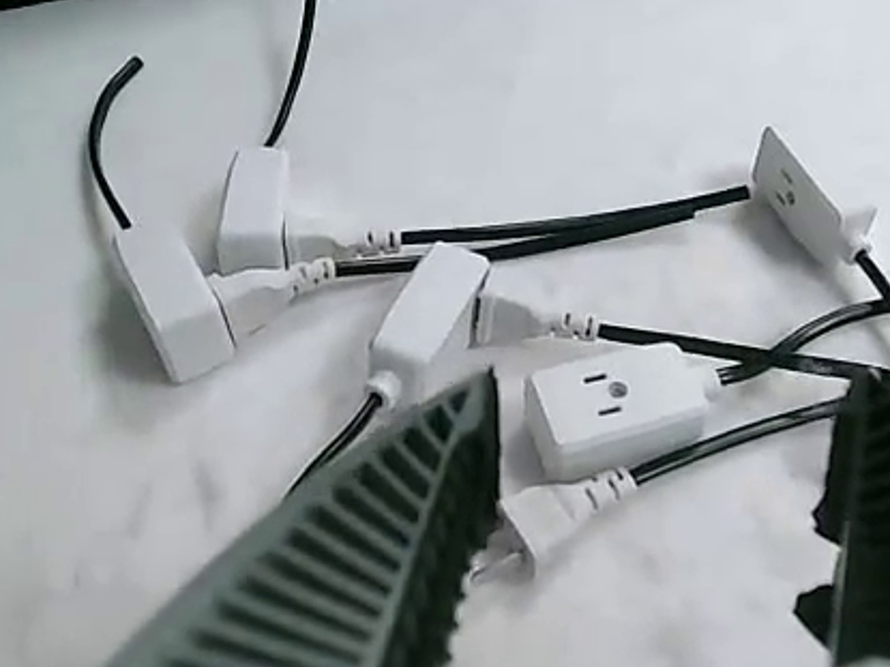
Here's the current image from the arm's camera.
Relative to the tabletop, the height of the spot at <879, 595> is one hundred seventy-four millimetres.
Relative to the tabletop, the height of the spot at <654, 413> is twenty millimetres.
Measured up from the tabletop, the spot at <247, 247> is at twenty-six millimetres.
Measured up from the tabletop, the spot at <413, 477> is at one hundred sixty-four millimetres.
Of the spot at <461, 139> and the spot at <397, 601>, the spot at <461, 139> is lower.
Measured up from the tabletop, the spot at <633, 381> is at twenty millimetres.
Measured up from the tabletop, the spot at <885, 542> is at one hundred seventy-one millimetres.
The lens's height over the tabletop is two hundred fifty-six millimetres.
